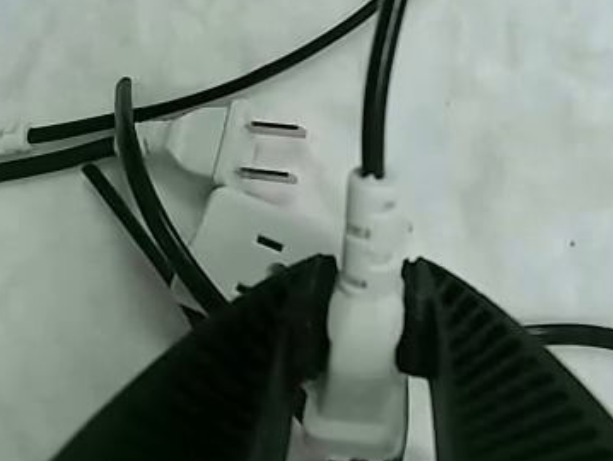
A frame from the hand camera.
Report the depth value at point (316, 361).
131 mm from the camera.
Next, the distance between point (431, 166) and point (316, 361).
Estimated: 79 mm.
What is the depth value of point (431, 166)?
Point (431, 166) sits about 194 mm away.
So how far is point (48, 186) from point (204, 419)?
~147 mm
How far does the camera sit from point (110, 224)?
Its depth is about 220 mm.
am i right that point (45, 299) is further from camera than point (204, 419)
Yes
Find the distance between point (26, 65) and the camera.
Somewhere near 240 mm.
